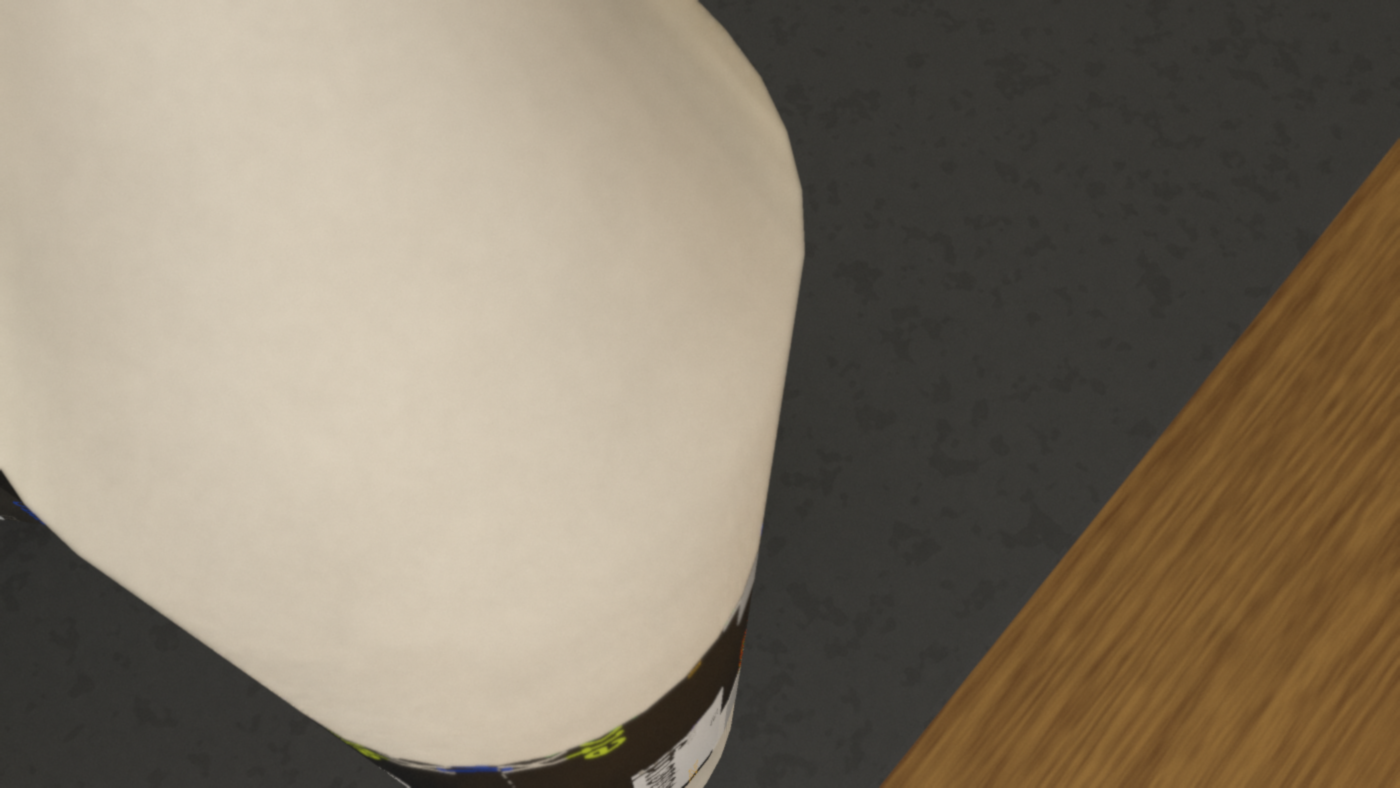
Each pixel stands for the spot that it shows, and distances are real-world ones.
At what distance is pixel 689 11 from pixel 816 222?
0.937 ft

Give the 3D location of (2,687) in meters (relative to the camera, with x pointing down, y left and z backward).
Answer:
(0.078, 0.185, -0.348)

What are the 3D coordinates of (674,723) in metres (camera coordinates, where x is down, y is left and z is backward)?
(0.055, 0.004, -0.221)

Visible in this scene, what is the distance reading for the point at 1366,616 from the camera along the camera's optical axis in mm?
1178

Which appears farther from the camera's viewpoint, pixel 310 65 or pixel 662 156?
pixel 662 156

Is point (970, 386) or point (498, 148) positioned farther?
point (970, 386)

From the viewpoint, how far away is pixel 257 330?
0.10 metres

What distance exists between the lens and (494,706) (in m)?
0.15

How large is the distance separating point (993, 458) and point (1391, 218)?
117.6 centimetres

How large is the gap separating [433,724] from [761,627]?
20.3cm

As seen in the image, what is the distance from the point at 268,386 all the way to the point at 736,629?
128 millimetres

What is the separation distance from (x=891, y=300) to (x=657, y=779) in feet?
0.61

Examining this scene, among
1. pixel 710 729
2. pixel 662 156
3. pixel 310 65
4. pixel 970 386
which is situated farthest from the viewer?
pixel 970 386

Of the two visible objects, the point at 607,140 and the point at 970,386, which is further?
the point at 970,386

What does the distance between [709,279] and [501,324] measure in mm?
23

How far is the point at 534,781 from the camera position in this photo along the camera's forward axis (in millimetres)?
208

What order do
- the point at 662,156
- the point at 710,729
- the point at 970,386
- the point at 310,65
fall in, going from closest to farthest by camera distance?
the point at 310,65 → the point at 662,156 → the point at 710,729 → the point at 970,386

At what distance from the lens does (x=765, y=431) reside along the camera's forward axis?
144mm

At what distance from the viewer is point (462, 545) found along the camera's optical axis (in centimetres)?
11.5

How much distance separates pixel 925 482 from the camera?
1.226ft

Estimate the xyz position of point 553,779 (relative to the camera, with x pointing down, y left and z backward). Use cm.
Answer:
(6.2, 2.3, -21.0)

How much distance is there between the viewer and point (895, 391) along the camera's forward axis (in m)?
0.39

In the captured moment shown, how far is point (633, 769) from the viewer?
0.23m
